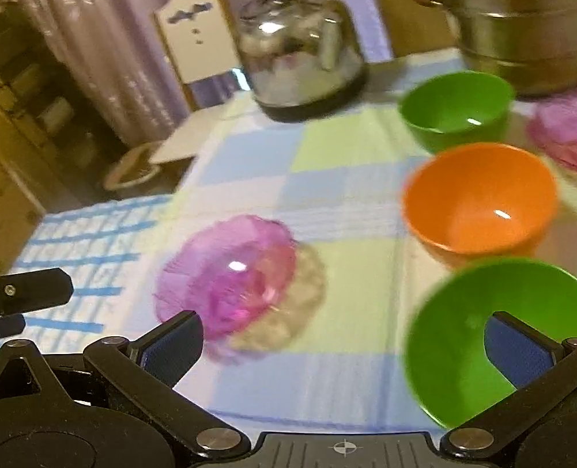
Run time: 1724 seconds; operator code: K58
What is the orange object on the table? A bowl
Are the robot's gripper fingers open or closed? The gripper fingers are spread open.
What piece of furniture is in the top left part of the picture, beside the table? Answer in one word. Chair
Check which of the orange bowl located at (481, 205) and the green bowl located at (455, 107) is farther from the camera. The green bowl
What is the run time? The run time is 1724 seconds.
